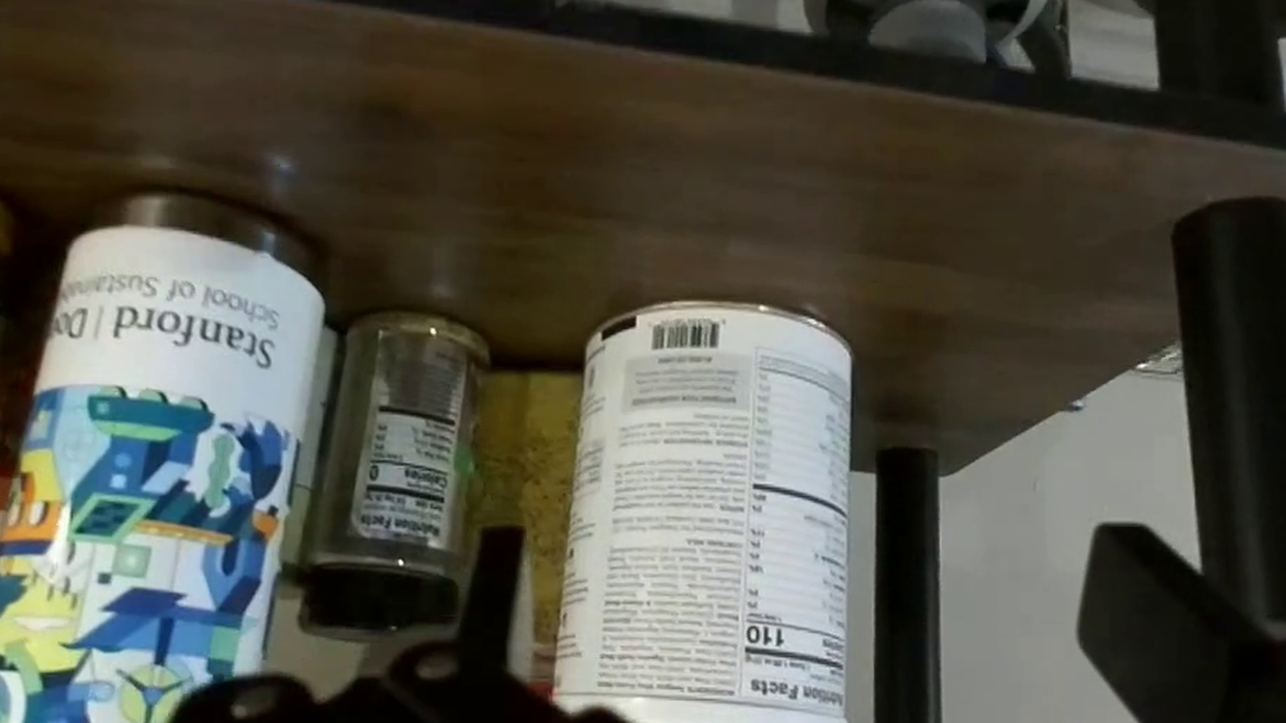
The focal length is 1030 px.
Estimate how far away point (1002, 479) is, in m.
0.662
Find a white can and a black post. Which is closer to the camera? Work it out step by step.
White can: pixel (706, 530), depth ~ 33.0 cm
Black post: pixel (905, 667), depth ~ 46.5 cm
Compare the depths: 33.0 < 46.5
Answer: white can
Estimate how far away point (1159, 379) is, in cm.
69.2
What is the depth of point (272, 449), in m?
0.309
